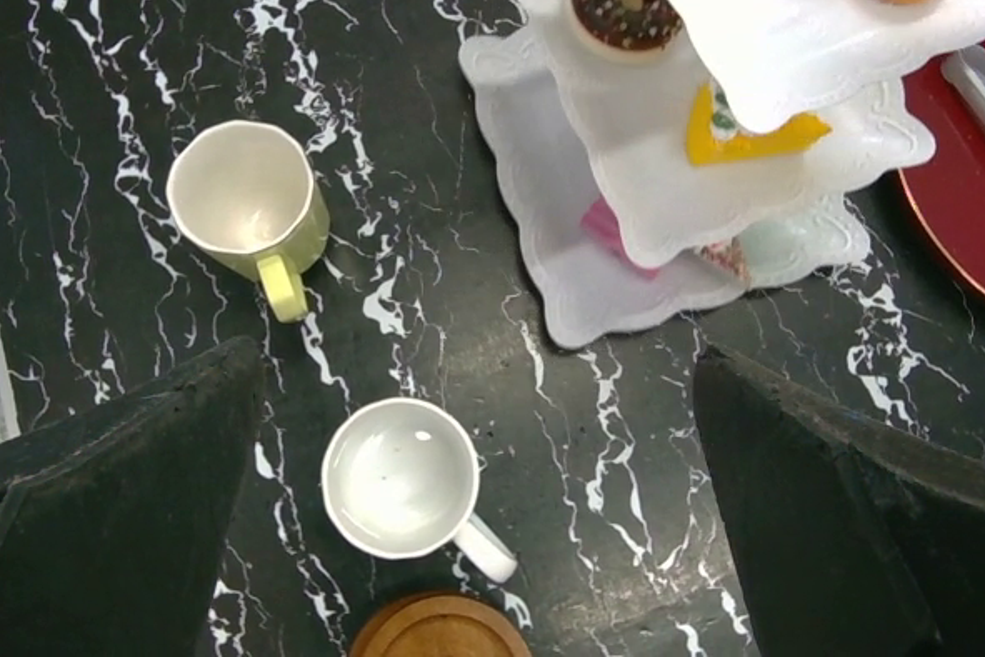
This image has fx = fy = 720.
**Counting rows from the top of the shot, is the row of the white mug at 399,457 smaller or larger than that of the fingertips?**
larger

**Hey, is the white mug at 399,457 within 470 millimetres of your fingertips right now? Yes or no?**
yes

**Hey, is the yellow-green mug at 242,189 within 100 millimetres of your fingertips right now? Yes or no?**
no

